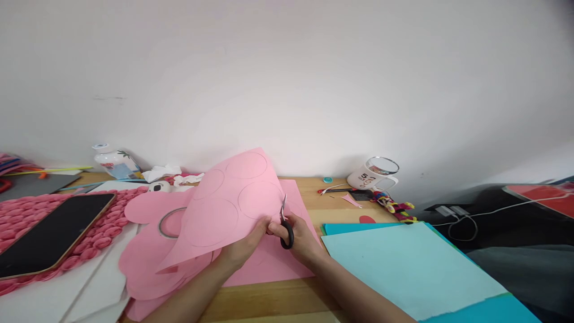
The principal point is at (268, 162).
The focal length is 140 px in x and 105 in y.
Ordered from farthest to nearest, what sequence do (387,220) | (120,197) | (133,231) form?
(387,220) > (120,197) > (133,231)

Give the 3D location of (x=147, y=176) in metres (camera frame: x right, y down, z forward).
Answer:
(-0.334, 0.051, 0.395)

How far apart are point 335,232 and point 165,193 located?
42.0cm

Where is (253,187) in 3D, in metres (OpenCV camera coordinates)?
(-0.028, 0.059, 0.260)

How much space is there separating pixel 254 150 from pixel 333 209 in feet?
0.987

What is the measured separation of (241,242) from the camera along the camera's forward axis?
0.210 metres

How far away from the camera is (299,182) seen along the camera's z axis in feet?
1.555

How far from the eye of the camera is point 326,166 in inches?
22.43

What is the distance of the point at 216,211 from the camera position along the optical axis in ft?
0.735

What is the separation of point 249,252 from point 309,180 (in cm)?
34.0

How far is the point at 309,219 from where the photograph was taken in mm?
353

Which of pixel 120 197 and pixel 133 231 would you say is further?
pixel 120 197

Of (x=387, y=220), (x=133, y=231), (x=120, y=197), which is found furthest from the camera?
(x=387, y=220)

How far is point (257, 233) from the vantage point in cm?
22.0

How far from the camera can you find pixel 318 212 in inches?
14.71

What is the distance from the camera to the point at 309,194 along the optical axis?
1.419 feet

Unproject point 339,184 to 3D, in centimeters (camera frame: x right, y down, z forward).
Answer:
(24.0, 9.9, 47.9)

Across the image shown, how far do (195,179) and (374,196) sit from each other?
1.795ft

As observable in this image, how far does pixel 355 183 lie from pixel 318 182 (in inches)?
4.51

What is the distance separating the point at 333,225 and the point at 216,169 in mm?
327

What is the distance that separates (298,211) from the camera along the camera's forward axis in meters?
0.369
